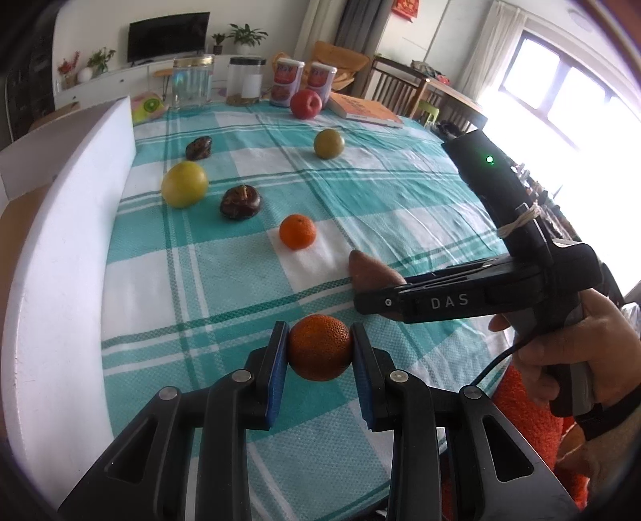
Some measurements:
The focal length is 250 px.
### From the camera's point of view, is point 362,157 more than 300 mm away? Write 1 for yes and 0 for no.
1

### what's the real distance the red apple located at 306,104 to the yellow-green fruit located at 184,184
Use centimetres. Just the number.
35.3

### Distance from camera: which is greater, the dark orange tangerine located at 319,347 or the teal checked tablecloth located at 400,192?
teal checked tablecloth

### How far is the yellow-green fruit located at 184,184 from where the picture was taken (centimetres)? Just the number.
21.5

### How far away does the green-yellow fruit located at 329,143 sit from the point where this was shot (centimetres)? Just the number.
34.8

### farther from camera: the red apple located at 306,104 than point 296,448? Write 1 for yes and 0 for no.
1

